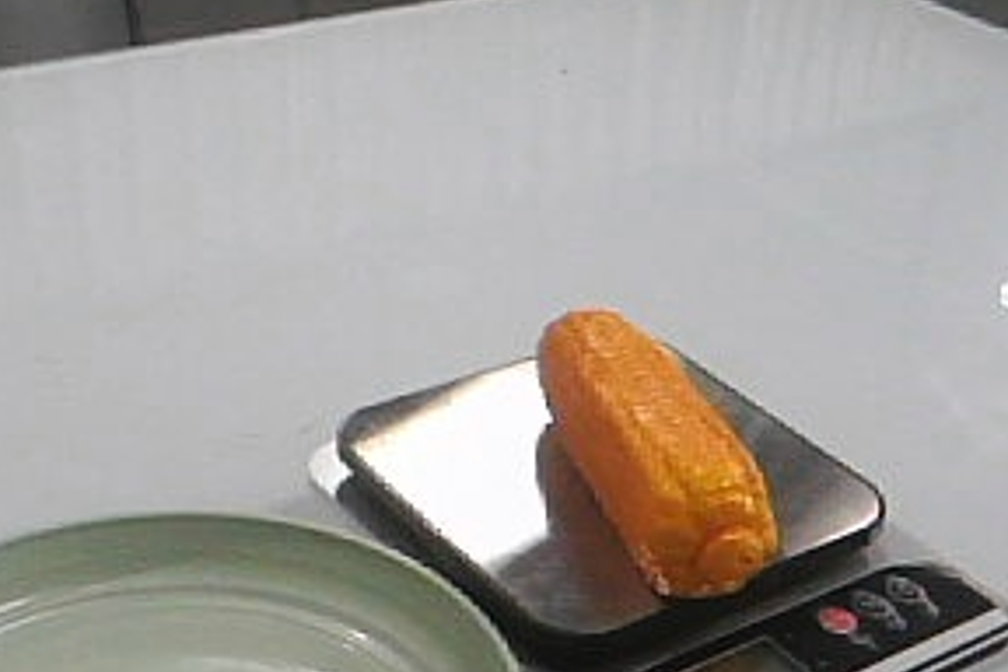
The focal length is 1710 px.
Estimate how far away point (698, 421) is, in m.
0.502
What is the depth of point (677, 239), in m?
0.791
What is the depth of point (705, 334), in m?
0.714
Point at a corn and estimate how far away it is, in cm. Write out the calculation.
Position in the image: (670, 467)
Edge pixels: (593, 488), (718, 410)
Span in the image = √((718 - 593)² + (488 - 410)²) = 147 px
Physical span ≈ 4.4 cm
Depth = focal length · physical span / span in the image = 1710 · 4.4 / 147 = 51.2 cm
